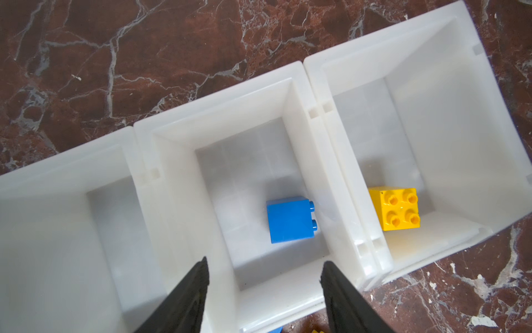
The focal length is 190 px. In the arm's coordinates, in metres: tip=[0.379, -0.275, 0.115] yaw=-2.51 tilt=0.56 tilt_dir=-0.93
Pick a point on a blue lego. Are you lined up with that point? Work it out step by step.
Blue lego: pixel (292, 224)
Going straight down, the gripper lands at: (263, 228)
Error right in the image ≈ 0.026 m
Error up in the image ≈ 0.009 m
Image right, in the arm's axes = (cos(yaw), sin(yaw)) = (cos(-2.51), sin(-2.51)) = (-0.807, -0.590)
Image up, in the arm's axes = (-sin(yaw), cos(yaw)) = (0.590, -0.807)
Move = error right · image right + error up · image up = 0.026 · (-0.807, -0.590) + 0.009 · (0.590, -0.807) = (-0.016, -0.023) m
Goal = tip + move = (0.379, -0.275) + (-0.016, -0.023) = (0.363, -0.298) m
Length of the move = √((-0.016)² + (-0.023)²) = 0.028 m
Lined up (within 0.02 m)? 0.028 ≥ 0.02, so no
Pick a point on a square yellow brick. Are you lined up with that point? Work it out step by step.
Square yellow brick: pixel (394, 200)
Going straight down, the gripper lands at: (263, 228)
Error right in the image ≈ 0.111 m
Error up in the image ≈ 0.029 m
Image right, in the arm's axes = (cos(yaw), sin(yaw)) = (cos(-2.51), sin(-2.51)) = (-0.807, -0.590)
Image up, in the arm's axes = (-sin(yaw), cos(yaw)) = (0.590, -0.807)
Move = error right · image right + error up · image up = 0.111 · (-0.807, -0.590) + 0.029 · (0.590, -0.807) = (-0.072, -0.089) m
Goal = tip + move = (0.379, -0.275) + (-0.072, -0.089) = (0.307, -0.364) m
Length of the move = √((-0.072)² + (-0.089)²) = 0.114 m
Lined up (within 0.02 m)? 0.114 ≥ 0.02, so no
